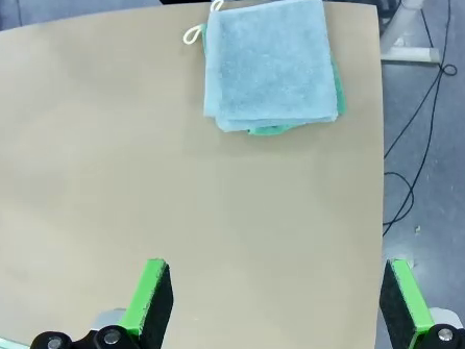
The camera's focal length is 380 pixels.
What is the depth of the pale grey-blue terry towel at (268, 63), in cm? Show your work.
Actual size ≈ 17.9 cm
Edges: (205, 71), (329, 57)
Size in pixels = √((329 - 205)² + (71 - 57)²) = 125 px
Depth = focal length × actual size / size in pixels = 380 × 17.9 / 125 = 54.4 cm
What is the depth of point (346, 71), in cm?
54.9
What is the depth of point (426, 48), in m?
1.418
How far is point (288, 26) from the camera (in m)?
0.525
